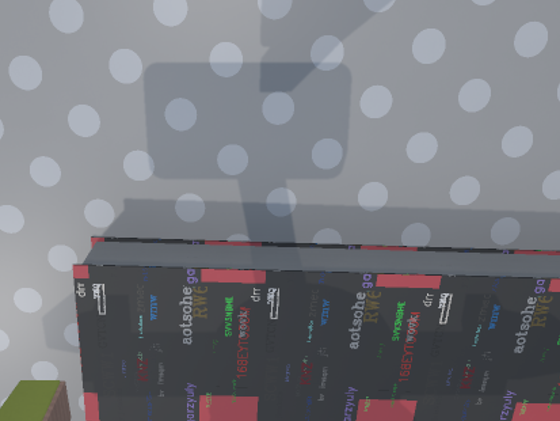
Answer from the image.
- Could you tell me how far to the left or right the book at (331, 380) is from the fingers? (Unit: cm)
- 1.6cm right
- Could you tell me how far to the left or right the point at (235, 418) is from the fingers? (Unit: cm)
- 1.9cm left
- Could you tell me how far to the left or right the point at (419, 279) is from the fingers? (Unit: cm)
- 4.4cm right
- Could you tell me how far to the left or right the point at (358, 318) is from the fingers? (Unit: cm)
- 2.4cm right
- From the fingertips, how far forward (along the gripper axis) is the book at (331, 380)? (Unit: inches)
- 2.8in
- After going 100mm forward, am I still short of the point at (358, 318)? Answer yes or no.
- No
